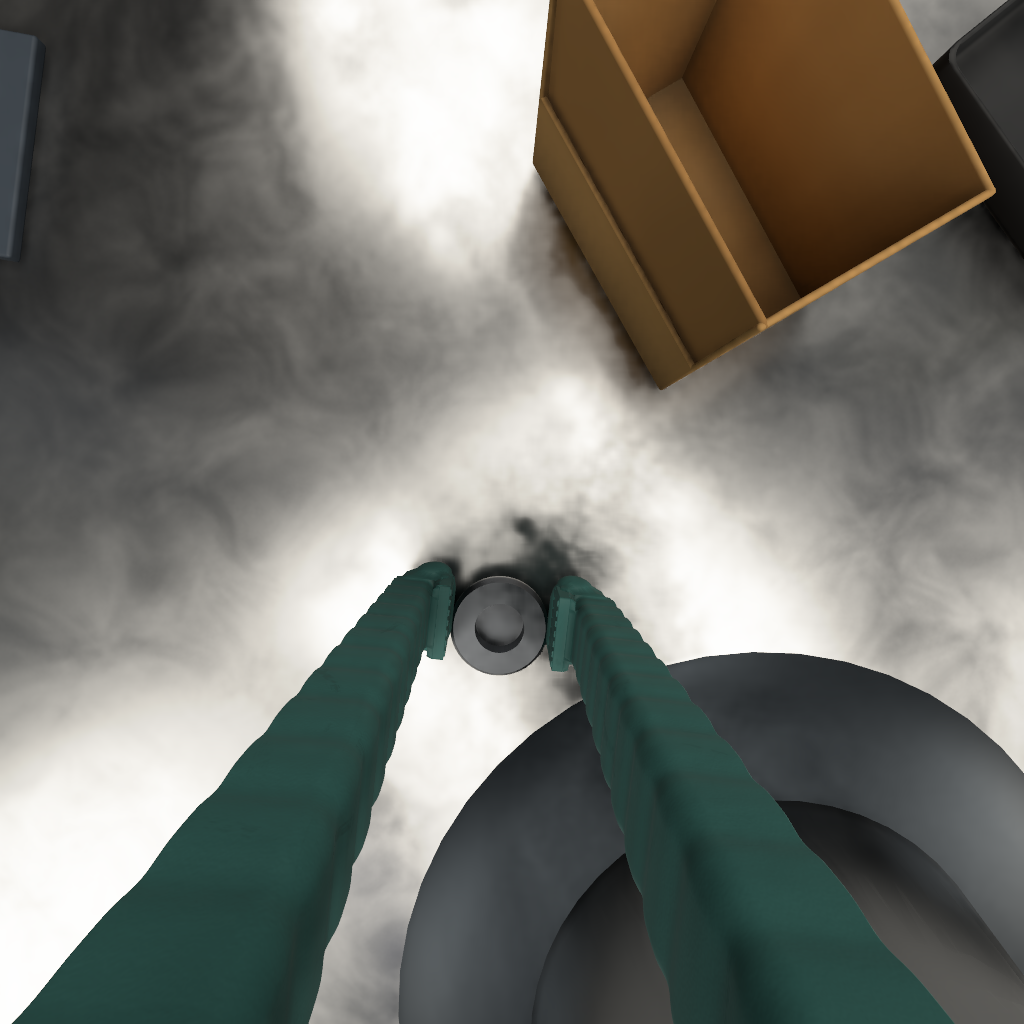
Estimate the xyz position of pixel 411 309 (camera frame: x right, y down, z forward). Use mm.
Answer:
(-58, -117, 305)

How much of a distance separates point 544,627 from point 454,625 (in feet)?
0.17

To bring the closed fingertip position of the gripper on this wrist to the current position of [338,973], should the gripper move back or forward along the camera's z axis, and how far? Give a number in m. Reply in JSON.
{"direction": "forward", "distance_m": 0.025}

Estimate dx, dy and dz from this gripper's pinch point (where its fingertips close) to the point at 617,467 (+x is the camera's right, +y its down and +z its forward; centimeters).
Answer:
(6.8, -8.3, 1.5)

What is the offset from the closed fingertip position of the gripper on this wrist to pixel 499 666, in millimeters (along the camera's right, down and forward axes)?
(-1, 30, 1)

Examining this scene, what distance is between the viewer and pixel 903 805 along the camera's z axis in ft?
1.00

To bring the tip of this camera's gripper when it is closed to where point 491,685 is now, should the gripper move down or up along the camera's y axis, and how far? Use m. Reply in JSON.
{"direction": "down", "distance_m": 0.047}

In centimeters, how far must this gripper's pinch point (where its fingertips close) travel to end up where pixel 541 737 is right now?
8.4

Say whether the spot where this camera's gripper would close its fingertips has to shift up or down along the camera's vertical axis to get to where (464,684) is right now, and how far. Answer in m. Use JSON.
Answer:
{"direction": "down", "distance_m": 0.046}

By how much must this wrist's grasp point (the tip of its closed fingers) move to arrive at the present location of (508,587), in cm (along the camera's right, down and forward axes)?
(0.4, -1.5, -0.1)

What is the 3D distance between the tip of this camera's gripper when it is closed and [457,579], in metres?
0.04

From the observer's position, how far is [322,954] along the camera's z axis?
3.27 inches

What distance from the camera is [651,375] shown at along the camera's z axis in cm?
31.1

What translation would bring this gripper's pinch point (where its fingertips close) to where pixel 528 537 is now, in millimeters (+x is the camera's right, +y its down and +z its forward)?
(16, -42, 16)

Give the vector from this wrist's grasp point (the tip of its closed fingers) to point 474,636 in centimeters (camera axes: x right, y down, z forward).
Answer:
(-1.5, 1.3, 0.0)

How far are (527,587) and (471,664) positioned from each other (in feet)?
0.18

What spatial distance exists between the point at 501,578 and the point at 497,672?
53 millimetres

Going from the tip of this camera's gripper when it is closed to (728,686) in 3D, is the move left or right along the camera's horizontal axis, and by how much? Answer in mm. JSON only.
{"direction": "right", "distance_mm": 134}

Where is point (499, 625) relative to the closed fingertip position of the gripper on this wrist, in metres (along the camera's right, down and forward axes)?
(-0.001, 0.010, 0.013)

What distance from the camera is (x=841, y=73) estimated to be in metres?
0.22
